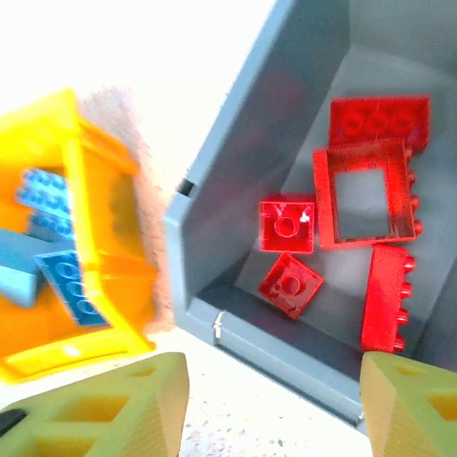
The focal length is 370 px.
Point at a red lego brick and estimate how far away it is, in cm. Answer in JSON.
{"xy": [290, 285], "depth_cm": 24.8}
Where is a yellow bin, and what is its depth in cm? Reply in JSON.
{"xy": [15, 343], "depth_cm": 26.9}
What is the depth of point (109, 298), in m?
0.22
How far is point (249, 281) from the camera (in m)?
0.27
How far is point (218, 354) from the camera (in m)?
0.27
